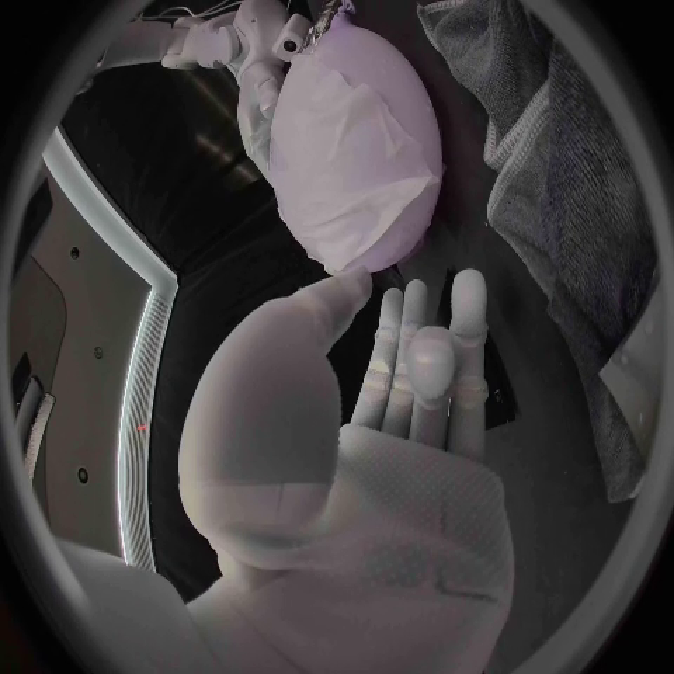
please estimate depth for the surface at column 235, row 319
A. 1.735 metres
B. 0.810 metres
B
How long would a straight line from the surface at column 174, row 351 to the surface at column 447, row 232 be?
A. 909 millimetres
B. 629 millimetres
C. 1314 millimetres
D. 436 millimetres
C
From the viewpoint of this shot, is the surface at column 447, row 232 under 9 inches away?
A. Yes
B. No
A
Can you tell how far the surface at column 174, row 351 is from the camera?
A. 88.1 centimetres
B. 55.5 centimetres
A
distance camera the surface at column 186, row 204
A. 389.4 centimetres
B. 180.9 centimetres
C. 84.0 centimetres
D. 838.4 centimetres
C
